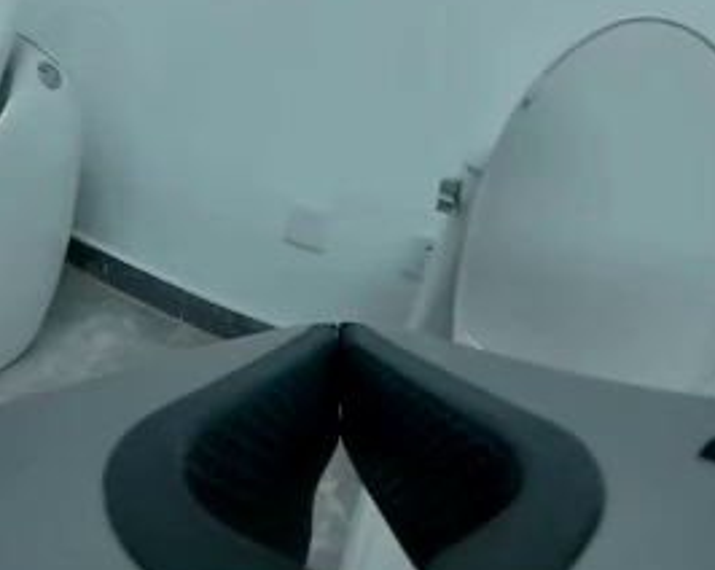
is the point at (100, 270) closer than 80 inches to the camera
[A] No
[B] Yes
B
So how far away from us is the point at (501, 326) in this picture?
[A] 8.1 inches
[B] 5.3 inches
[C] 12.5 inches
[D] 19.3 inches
D
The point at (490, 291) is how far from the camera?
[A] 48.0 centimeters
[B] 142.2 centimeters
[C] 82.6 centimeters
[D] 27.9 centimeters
A
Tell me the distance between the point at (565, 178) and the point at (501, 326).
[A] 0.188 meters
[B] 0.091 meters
A
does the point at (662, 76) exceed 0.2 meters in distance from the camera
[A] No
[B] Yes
B
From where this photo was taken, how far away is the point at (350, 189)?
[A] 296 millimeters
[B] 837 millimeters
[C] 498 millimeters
B
